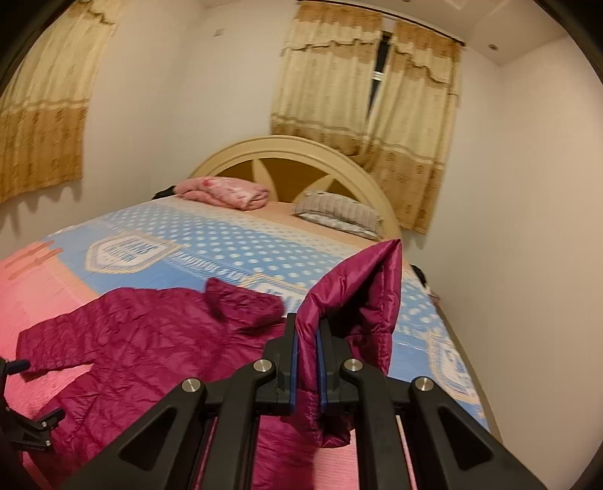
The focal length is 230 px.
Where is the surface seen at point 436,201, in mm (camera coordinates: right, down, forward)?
(1104, -488, 1655)

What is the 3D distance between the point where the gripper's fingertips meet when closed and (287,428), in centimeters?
26.0

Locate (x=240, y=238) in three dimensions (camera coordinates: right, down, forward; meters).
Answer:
(-0.269, -0.093, 0.959)

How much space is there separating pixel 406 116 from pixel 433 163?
1.420 feet

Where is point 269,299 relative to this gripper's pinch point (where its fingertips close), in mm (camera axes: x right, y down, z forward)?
(-84, 58, 419)

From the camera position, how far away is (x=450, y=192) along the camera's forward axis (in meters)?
1.604

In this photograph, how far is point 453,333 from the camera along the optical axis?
1536mm

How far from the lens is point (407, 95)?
138.0cm

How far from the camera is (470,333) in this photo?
1.320 meters

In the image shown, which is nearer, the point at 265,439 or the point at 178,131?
the point at 265,439

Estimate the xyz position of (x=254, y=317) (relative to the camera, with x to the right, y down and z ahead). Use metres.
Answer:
(-0.109, 0.126, 0.495)

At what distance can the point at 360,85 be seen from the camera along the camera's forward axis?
4.588 ft

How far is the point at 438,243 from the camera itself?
5.799 ft

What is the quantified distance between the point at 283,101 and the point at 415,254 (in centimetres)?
170.5

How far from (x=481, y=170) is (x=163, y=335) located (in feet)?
7.553

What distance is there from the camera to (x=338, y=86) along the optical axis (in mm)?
1448

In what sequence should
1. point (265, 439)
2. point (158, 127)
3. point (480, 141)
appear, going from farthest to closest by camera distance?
point (158, 127) → point (480, 141) → point (265, 439)

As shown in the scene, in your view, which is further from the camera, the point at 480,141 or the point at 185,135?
the point at 185,135

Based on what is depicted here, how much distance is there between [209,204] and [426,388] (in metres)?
1.466

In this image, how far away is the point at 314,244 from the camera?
1.120 m

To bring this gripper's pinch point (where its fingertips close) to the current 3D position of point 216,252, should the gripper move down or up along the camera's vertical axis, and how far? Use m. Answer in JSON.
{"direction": "up", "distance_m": 0.065}

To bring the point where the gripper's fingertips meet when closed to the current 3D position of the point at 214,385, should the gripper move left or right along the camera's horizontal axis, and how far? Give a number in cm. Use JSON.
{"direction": "left", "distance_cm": 3.2}

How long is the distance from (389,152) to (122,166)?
2.295 meters

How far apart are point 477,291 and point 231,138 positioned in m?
2.348

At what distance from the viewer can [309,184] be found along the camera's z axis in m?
1.738

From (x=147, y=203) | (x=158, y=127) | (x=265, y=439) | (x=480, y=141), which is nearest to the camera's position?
(x=265, y=439)

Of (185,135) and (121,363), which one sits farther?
(185,135)
